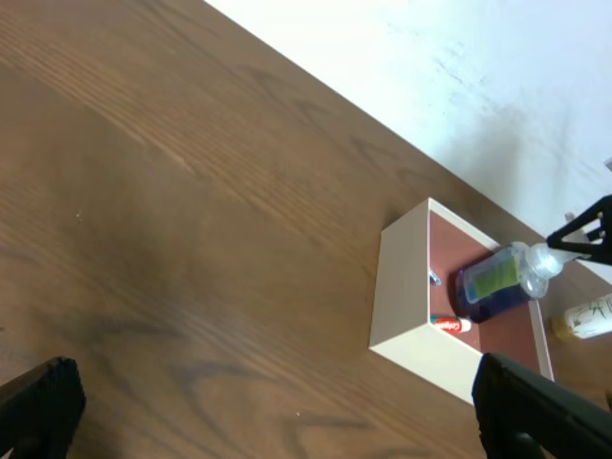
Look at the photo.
Question: Tell me the distance from the camera to the spot at column 274, row 31. Give it in m. Answer in JSON.
Answer: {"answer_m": 0.68}

Question: Tell me the distance from the camera to the spot at column 333, row 218. Give it in m. Answer in JSON.
Answer: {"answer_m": 0.56}

Question: Distance of the spot at column 239, row 172 from the lens (m)? Answer in JSON.
Answer: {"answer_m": 0.51}

